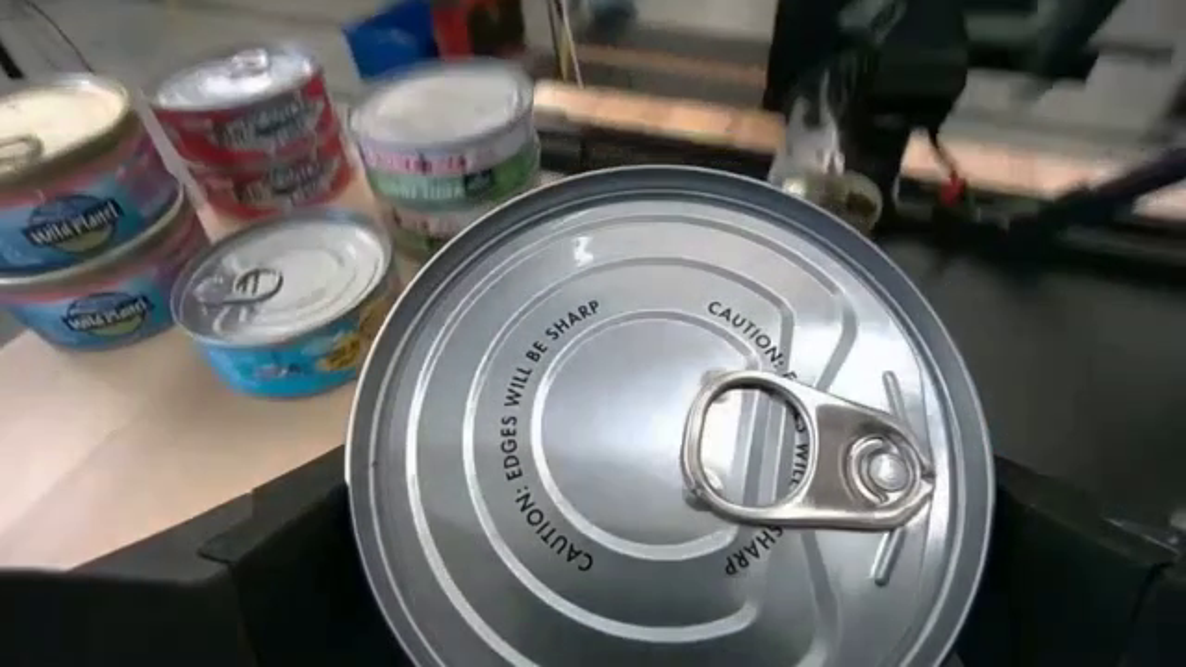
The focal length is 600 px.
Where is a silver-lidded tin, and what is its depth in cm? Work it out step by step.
Pixel: (660, 436)
Opposite edges: (353, 416), (983, 416)
Apparent span = 983 - 353 = 630 px
True span ~ 8.6 cm
Depth = focal length * true span / apparent span = 600 * 8.6 / 630 = 8.2 cm
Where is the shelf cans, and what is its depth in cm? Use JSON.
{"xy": [278, 302], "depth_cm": 22.2}
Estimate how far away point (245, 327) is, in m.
0.215
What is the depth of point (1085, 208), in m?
0.469
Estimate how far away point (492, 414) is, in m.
0.086
